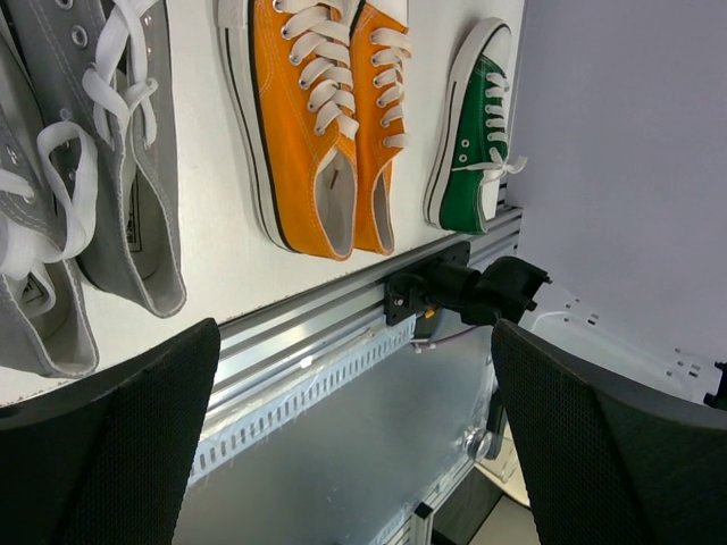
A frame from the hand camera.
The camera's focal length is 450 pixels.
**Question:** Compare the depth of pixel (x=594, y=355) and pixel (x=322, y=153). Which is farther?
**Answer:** pixel (x=594, y=355)

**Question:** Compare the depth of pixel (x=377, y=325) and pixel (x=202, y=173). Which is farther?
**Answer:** pixel (x=377, y=325)

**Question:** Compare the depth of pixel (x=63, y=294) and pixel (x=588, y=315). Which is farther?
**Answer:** pixel (x=588, y=315)

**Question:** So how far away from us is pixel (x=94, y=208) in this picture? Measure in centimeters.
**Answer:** 20.7 centimetres

